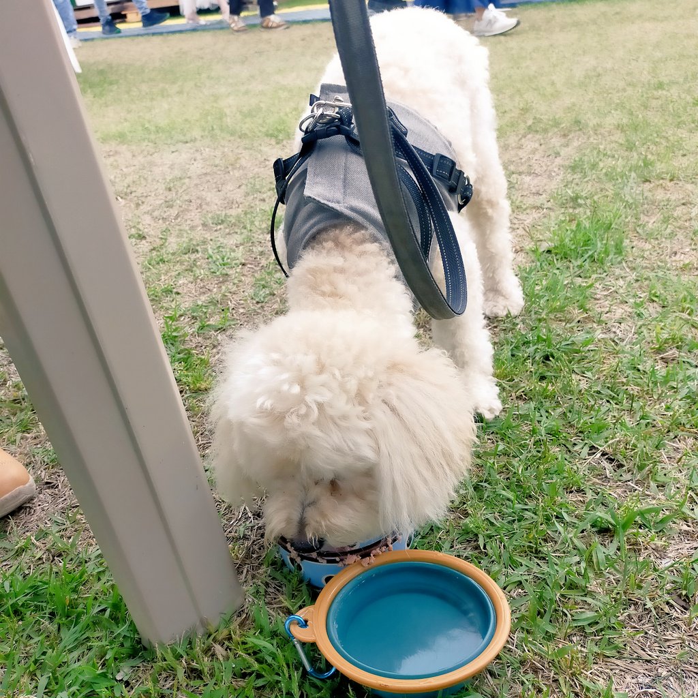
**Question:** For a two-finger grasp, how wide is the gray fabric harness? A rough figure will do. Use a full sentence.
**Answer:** The width of the gray fabric harness is 16 cm.

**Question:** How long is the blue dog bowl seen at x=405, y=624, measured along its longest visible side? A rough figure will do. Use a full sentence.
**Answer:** The maximum extent of the blue dog bowl seen at x=405, y=624 is roughly 16 cm.

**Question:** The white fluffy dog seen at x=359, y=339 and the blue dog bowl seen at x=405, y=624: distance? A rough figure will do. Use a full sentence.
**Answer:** The 3D distance between the white fluffy dog seen at x=359, y=339 and the blue dog bowl seen at x=405, y=624 comes to 21 cm.

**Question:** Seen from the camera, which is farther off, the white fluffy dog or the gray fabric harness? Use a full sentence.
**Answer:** Comparing the white fluffy dog with the gray fabric harness, the object at greater depth is the gray fabric harness.

